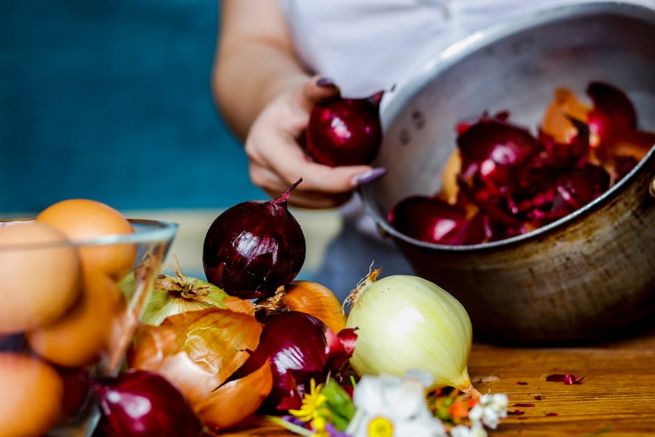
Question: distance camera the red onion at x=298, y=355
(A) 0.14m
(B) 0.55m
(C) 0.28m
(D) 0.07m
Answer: B

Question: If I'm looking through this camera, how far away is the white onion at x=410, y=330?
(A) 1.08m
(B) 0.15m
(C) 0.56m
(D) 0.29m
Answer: C

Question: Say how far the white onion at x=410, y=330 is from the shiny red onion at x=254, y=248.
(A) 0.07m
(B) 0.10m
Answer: B

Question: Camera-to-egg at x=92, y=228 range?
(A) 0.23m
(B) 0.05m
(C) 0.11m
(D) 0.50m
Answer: D

